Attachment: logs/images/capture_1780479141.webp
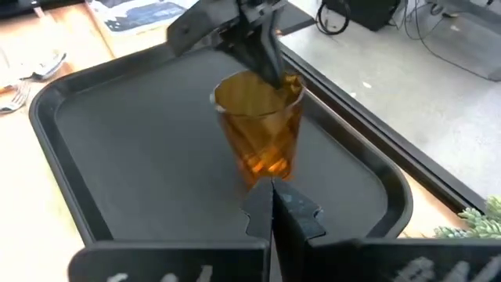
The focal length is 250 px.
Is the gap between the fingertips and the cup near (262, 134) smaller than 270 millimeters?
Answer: yep
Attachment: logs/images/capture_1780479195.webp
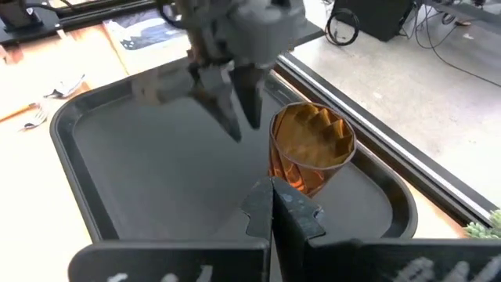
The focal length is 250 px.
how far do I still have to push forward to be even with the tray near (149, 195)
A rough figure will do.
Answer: 196 millimeters ahead.
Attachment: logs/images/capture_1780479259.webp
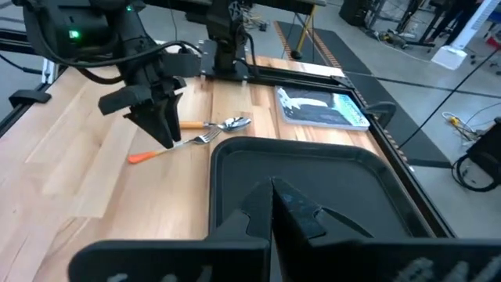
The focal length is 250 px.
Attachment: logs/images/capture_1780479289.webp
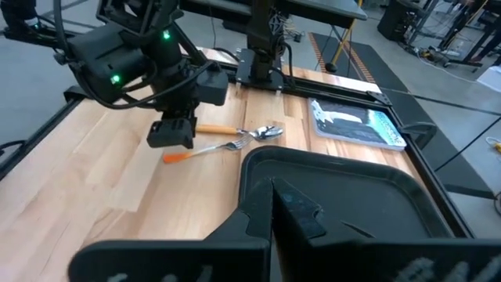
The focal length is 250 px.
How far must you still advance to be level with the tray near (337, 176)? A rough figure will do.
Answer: 356 millimeters along the approach axis.
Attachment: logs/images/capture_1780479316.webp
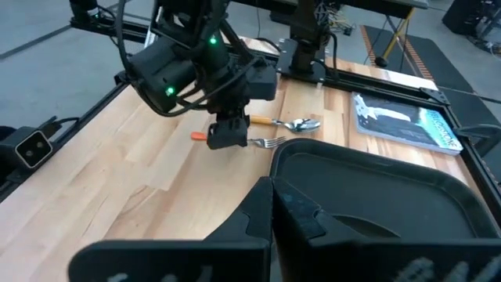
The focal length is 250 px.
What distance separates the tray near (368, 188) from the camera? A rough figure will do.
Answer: Around 446 millimeters.
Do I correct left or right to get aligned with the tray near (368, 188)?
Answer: Right!
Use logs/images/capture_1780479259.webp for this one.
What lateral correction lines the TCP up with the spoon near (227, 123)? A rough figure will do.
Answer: Just about 56 millimeters to the left.
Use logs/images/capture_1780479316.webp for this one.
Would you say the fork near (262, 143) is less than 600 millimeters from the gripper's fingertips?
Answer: yep
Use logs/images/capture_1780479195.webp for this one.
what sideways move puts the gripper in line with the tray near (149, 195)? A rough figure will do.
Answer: About 145 millimeters to the left, I think.
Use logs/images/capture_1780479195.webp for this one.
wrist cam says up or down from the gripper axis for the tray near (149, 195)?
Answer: Down from the camera's view.
